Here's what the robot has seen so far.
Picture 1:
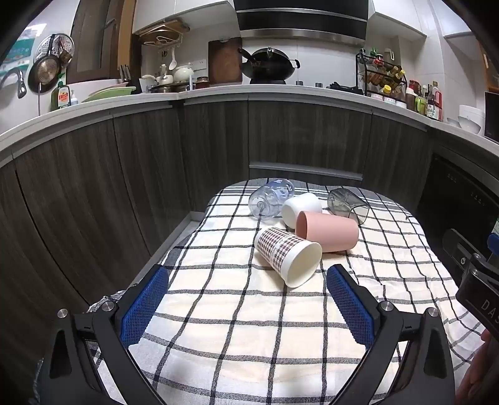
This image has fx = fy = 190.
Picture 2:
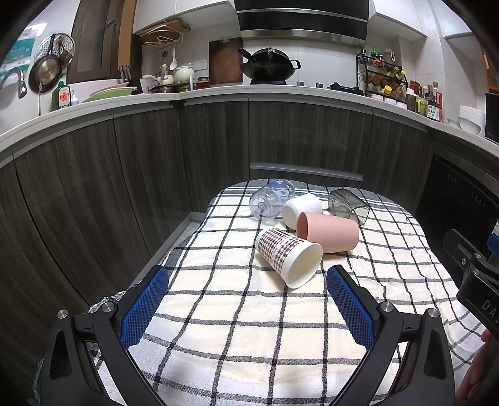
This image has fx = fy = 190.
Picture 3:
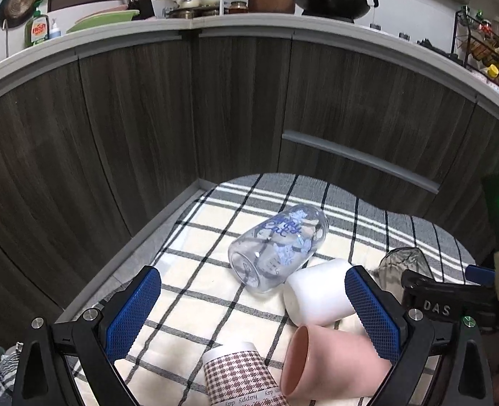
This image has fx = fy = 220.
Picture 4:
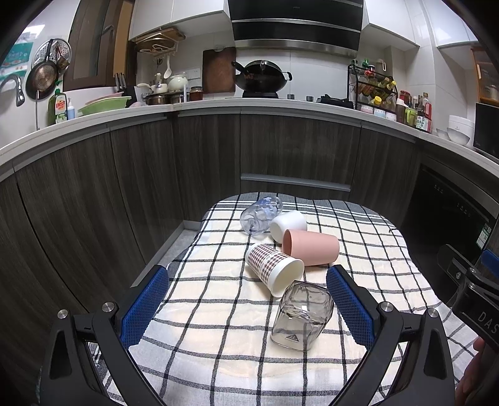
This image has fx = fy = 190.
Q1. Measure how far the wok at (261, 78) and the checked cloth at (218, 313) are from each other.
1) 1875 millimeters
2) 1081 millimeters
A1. 2

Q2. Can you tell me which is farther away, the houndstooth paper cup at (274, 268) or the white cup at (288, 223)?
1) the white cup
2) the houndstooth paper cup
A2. 1

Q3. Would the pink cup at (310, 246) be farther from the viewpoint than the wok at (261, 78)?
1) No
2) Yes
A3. 1

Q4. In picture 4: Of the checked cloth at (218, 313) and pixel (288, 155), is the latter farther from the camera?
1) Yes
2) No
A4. 1

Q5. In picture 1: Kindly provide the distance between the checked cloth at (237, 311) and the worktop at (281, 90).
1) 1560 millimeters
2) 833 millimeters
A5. 2

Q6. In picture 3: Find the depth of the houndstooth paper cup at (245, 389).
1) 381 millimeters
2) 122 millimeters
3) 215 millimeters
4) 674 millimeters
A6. 2

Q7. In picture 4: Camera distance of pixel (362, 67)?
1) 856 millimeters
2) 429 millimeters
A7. 1

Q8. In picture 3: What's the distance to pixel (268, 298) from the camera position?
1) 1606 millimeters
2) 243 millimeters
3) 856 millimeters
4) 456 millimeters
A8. 2

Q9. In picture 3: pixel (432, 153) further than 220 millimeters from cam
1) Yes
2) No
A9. 1

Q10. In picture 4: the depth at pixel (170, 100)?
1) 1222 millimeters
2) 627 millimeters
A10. 1

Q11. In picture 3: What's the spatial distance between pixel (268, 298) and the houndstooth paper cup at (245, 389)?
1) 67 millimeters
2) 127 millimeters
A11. 2

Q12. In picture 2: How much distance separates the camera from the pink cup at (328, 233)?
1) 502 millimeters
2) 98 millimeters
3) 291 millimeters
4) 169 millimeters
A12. 3

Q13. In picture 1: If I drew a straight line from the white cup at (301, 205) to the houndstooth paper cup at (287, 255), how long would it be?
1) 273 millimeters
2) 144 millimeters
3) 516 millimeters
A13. 2

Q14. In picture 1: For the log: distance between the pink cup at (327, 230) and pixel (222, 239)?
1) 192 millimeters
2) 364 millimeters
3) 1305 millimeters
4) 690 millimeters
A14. 1

